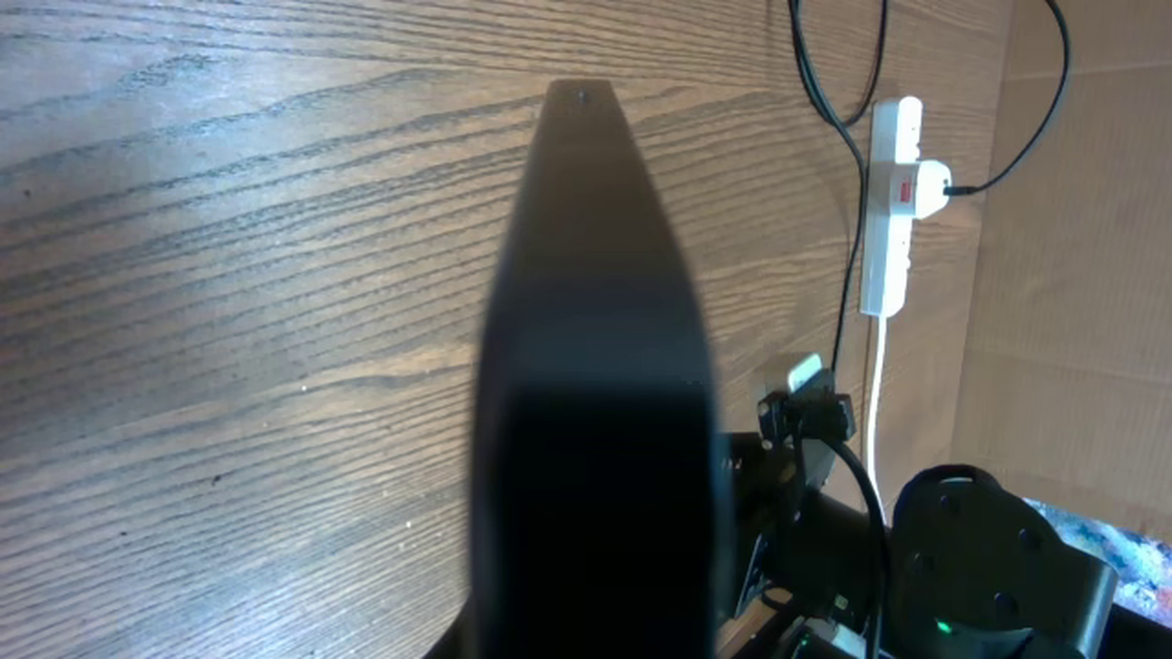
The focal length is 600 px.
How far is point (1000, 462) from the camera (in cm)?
88.3
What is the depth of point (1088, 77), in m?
0.73
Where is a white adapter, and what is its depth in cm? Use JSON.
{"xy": [909, 180], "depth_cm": 52.5}
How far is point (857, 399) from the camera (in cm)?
63.9
